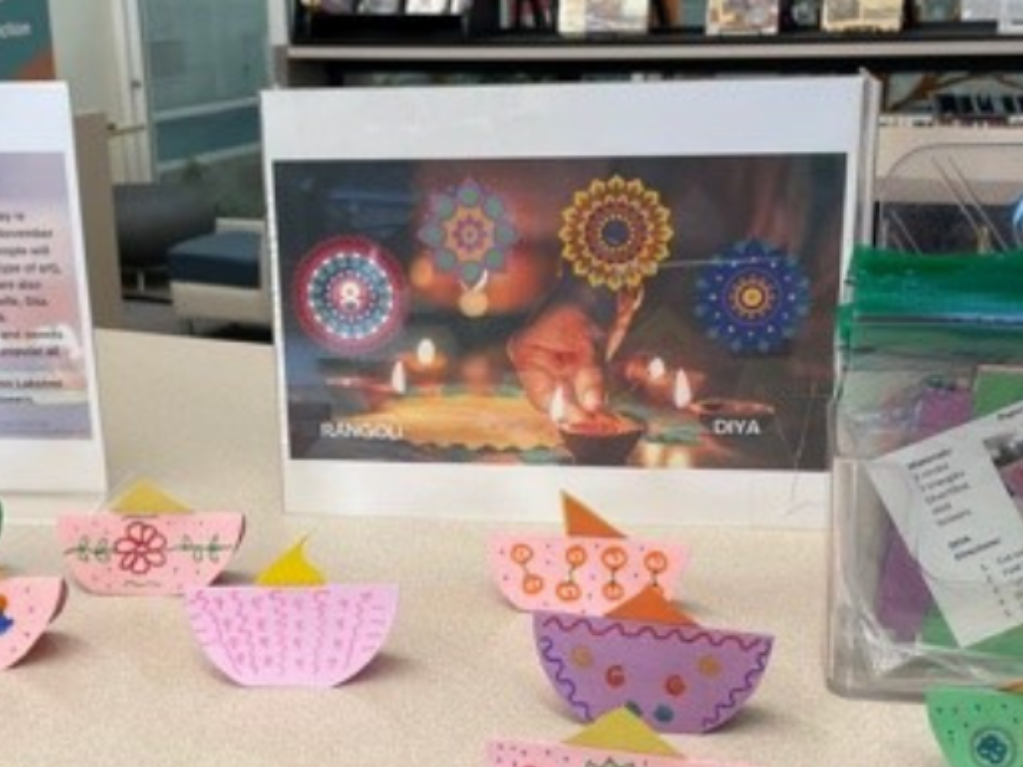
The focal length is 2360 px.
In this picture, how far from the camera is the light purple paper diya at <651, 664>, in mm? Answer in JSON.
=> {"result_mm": 1044}
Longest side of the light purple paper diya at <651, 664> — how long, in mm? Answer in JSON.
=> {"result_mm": 99}
